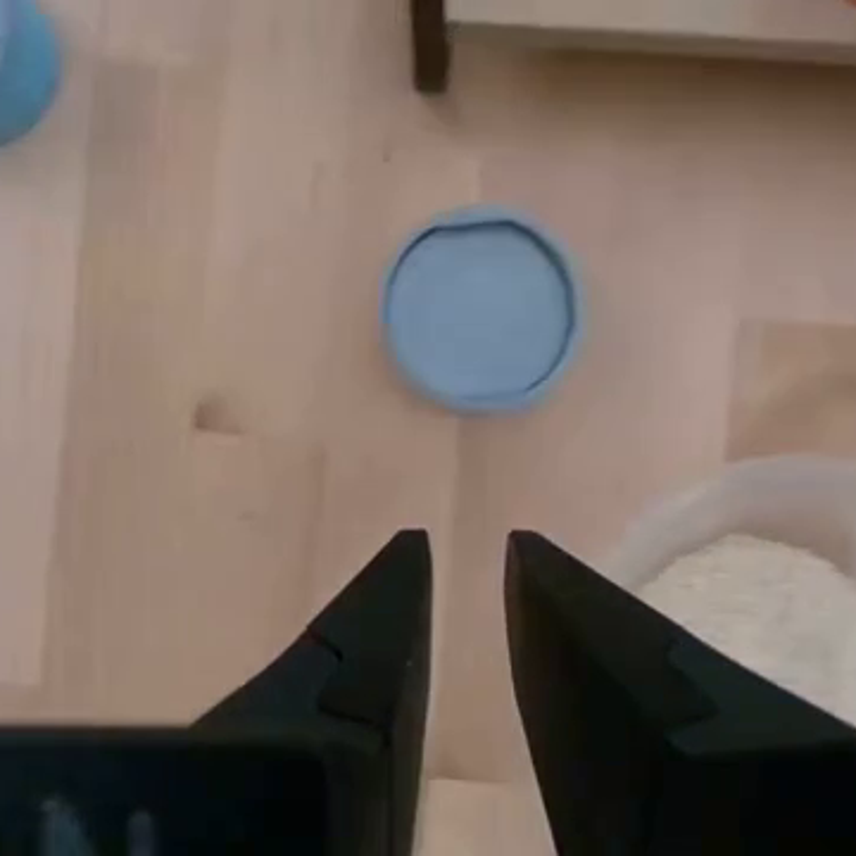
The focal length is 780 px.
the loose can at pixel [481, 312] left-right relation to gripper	right
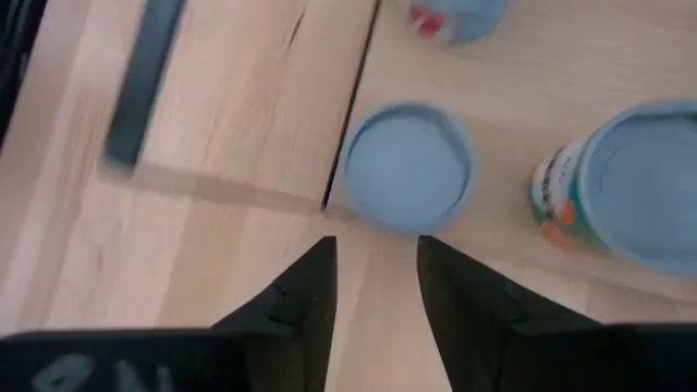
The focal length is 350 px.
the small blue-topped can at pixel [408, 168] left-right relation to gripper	right
